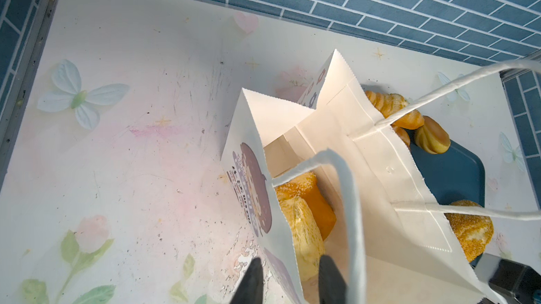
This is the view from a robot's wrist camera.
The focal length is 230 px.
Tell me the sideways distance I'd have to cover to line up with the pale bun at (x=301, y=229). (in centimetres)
1.4 cm to the right
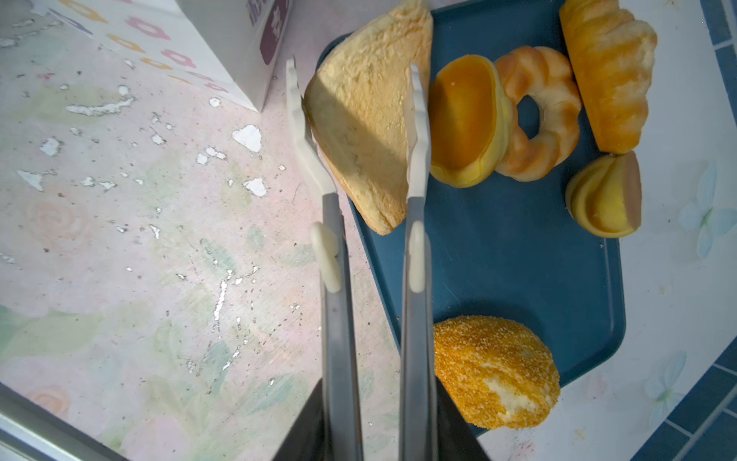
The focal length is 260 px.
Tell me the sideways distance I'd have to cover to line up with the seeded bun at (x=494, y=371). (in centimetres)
10.4 cm to the right
